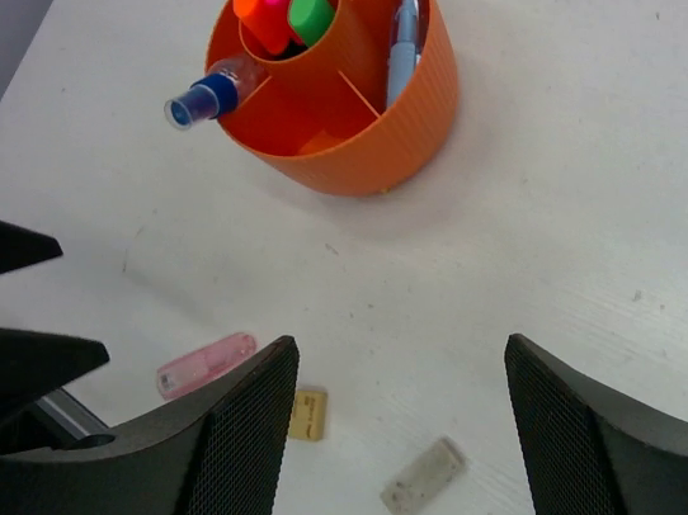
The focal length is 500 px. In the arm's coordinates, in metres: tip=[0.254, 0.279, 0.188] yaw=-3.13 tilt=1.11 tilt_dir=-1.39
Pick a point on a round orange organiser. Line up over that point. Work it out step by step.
Round orange organiser: pixel (315, 119)
Where the gripper would land: (498, 360)
Offset right in the image ~ -0.107 m
Offset up in the image ~ 0.158 m
Image right, in the arm's axes = (cos(yaw), sin(yaw)) = (cos(-3.13), sin(-3.13)) = (-1.000, -0.012)
Image up, in the arm's axes = (-sin(yaw), cos(yaw)) = (0.012, -1.000)
Move = offset right * image right + offset up * image up = -0.107 * (-1.000, -0.012) + 0.158 * (0.012, -1.000) = (0.109, -0.157) m
Goal = tip + move = (0.254, 0.279) + (0.109, -0.157) = (0.363, 0.122) m
Distance to move = sqrt(0.109**2 + (-0.157)**2) = 0.191 m
Lined up before the move (within 0.02 m)? 0.191 >= 0.02, so no
